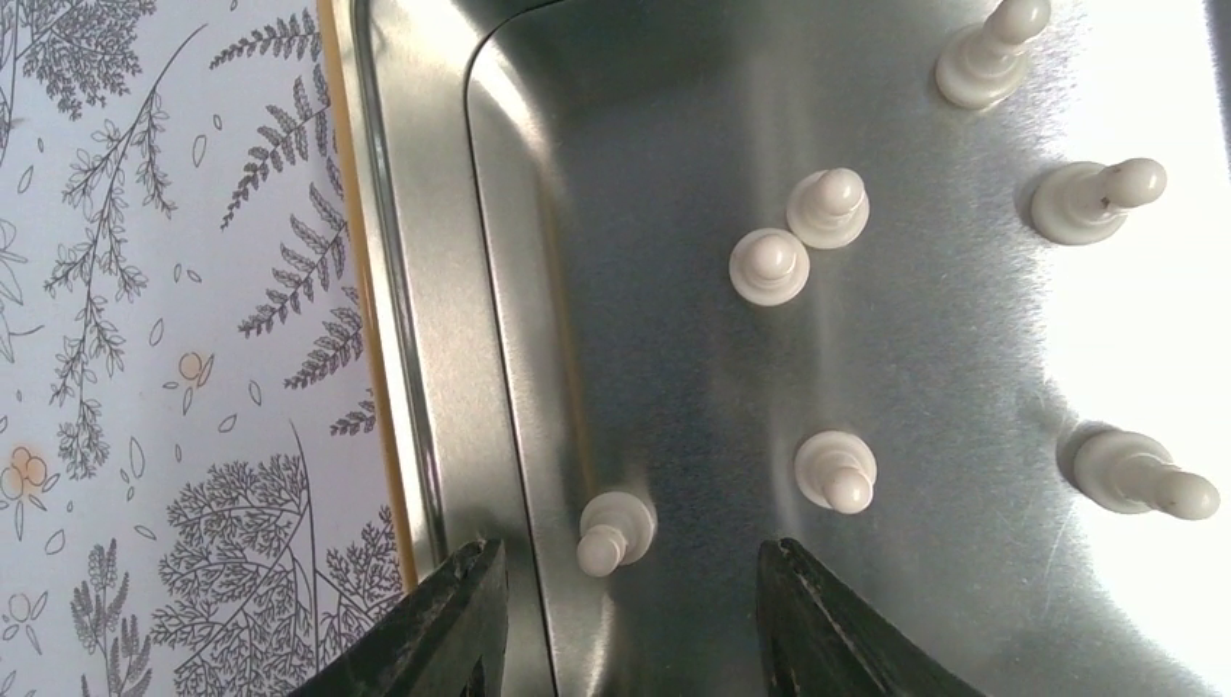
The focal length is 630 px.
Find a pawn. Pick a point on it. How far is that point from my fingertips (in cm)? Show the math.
Where the fingertips would meet: pixel (630, 574), depth ~ 9.5 cm
Pawn: pixel (1125, 475), depth ~ 11.2 cm
Forward = object depth - fingertip depth = 11.2 - 9.5 = 1.7 cm
Right of the fingertips ~ 9.0 cm
Down from the fingertips ~ -1.1 cm
Distance = sqrt(forward**2 + right**2 + down**2) = sqrt(1.7**2 + 9.0**2 + (-1.1)**2) = 9.2 cm
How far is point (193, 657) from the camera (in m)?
0.172
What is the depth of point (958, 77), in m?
0.120
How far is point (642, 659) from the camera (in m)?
0.141
